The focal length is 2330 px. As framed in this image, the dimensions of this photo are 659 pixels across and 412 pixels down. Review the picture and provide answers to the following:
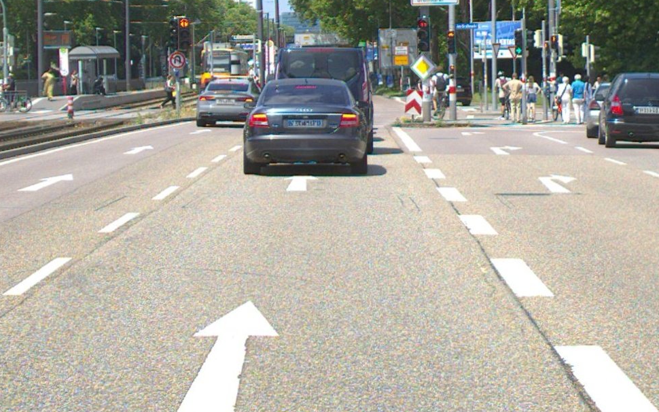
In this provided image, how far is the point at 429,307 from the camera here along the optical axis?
14.9 meters

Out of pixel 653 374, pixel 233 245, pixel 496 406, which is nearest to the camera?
pixel 496 406

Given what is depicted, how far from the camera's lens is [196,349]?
495 inches

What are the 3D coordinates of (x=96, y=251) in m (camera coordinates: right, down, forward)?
(-1.92, 0.37, 19.19)

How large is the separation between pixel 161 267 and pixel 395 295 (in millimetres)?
2749

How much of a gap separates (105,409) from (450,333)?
332 cm

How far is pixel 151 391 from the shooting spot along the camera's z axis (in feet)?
36.1

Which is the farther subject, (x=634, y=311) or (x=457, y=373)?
(x=634, y=311)

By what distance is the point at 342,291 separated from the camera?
15.9 metres

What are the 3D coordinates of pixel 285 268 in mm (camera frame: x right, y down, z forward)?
(-338, 467, 17676)

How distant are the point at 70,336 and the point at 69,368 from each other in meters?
1.42

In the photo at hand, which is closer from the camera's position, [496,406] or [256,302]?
[496,406]

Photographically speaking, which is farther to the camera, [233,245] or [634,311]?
[233,245]

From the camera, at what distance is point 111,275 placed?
17.1m

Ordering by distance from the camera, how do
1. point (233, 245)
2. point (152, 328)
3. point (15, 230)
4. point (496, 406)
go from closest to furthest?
point (496, 406) < point (152, 328) < point (233, 245) < point (15, 230)

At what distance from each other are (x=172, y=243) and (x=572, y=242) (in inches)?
139

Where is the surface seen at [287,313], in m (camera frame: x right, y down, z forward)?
(-0.26, 0.67, 14.51)

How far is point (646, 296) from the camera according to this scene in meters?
15.7

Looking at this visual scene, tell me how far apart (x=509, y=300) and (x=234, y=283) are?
7.45ft

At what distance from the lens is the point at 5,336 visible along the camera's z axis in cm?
1328

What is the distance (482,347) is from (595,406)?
2.44m

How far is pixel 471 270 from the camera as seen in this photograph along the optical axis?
17658 millimetres

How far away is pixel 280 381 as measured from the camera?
11.3 metres
